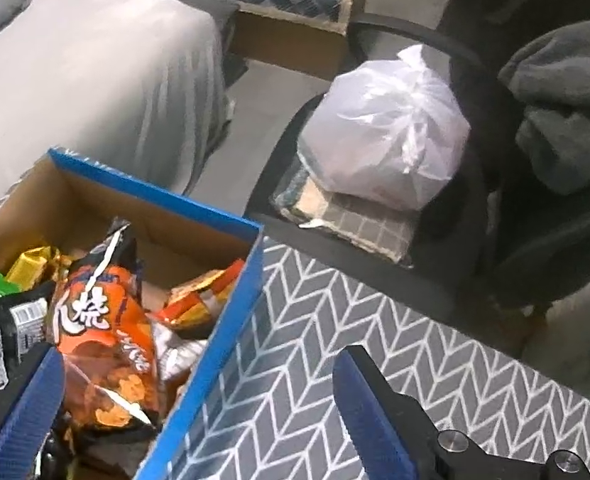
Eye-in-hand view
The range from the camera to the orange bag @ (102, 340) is 26.7 cm.
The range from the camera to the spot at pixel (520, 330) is 102.3 cm.
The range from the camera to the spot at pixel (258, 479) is 33.5 cm.
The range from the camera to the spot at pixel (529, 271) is 47.4 cm.
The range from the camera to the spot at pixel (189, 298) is 33.1 cm.
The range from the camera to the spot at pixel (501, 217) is 68.3 cm.
